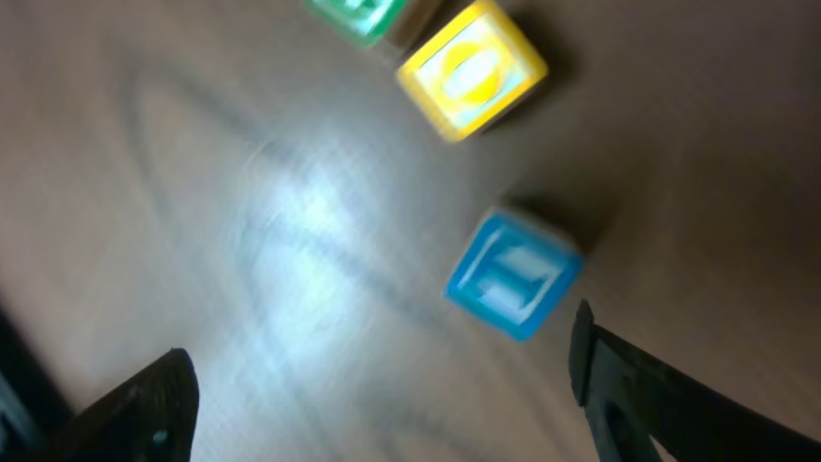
How far are the fingers' ends from the yellow cube at pixel x=466, y=77? -> about 3.4 inches
